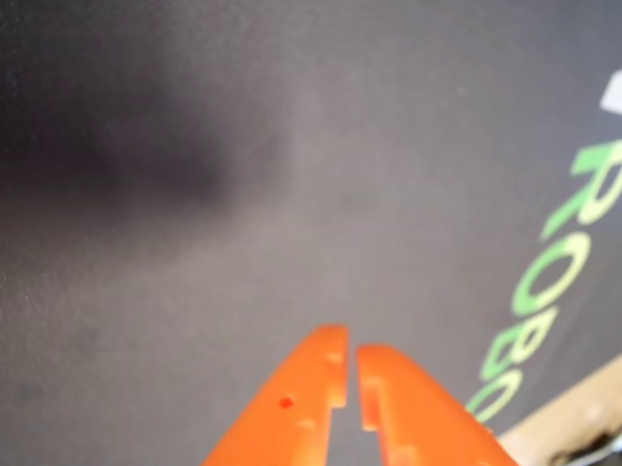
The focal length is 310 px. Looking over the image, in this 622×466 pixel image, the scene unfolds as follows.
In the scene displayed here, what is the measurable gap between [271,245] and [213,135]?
0.187 feet

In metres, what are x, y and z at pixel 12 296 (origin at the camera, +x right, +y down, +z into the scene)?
(-0.105, 0.022, 0.119)

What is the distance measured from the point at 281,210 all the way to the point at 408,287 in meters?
0.117

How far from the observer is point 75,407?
6.06 inches

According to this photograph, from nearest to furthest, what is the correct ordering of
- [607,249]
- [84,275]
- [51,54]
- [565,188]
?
[51,54]
[84,275]
[565,188]
[607,249]

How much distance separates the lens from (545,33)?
154mm

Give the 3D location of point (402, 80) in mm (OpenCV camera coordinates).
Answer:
(42, -70, 135)

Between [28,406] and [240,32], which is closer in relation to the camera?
[240,32]

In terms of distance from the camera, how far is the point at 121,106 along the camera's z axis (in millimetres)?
103

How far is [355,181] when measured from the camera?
0.152 metres

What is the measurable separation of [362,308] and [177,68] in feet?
0.533

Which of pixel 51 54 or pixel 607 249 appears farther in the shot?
pixel 607 249

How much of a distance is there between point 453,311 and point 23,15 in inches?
11.22

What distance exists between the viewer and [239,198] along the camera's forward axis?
134 mm

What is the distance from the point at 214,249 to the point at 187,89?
6.6 cm

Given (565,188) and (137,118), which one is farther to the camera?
(565,188)

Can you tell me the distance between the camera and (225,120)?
11.6cm

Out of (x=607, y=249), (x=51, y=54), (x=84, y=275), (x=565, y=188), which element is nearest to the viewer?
(x=51, y=54)

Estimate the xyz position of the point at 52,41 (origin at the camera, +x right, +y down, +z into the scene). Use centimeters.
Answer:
(-7.2, -5.4, 8.9)

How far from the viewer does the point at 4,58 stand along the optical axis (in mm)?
87

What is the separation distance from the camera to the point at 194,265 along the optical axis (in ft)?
0.461

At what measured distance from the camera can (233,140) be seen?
12.1 cm
